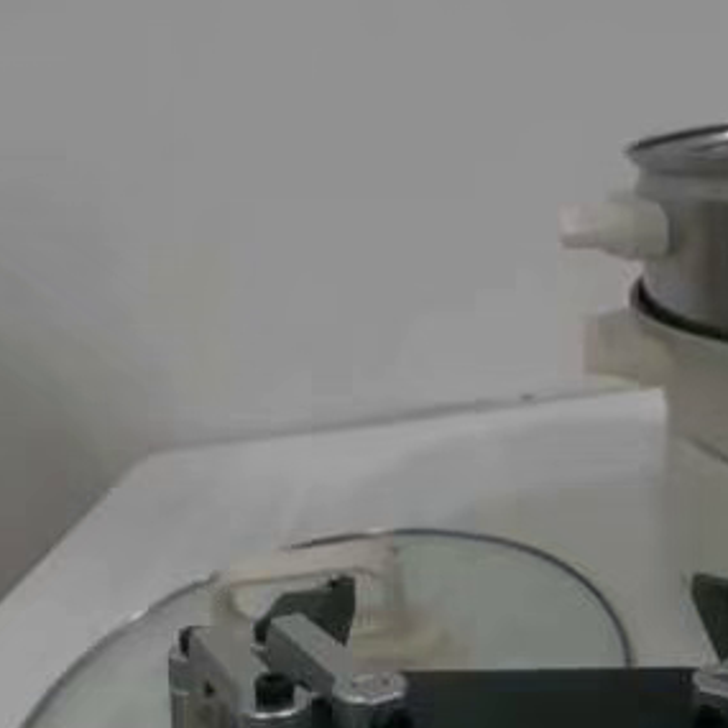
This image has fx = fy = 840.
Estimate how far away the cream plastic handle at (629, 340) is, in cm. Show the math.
Physical size ≈ 3.1 cm
Edges: (622, 377), (634, 317)
Apparent size = √((634 - 622)² + (377 - 317)²) = 61 px
Depth = focal length × physical size / apparent size = 840 × 3.1 / 61 = 42.7 cm
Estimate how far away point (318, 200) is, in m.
0.679
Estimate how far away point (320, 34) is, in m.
0.639
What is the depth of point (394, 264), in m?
0.696
